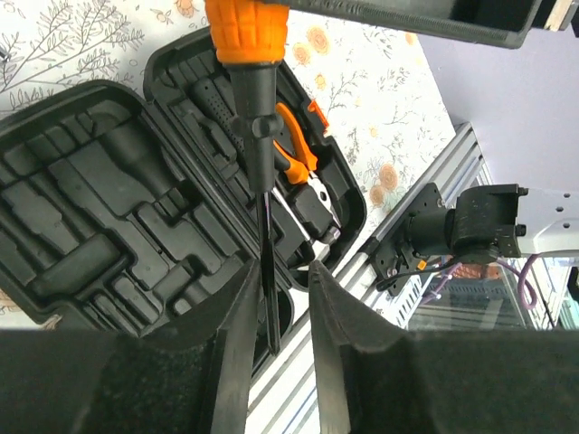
Input: Versus the case at <128, 207>, is the thick orange screwdriver at <248, 29> further right or further left in the image?
(A) left
(B) right
Output: (B) right
Input: For the case at <128, 207> to reach the thick orange screwdriver at <248, 29>, which vertical direction in the image does it need to move?
(A) up
(B) down
Output: (A) up
Input: to bring the thick orange screwdriver at <248, 29> to the case at <128, 207>, closer to camera or farther from camera?
(A) closer
(B) farther
Output: (B) farther
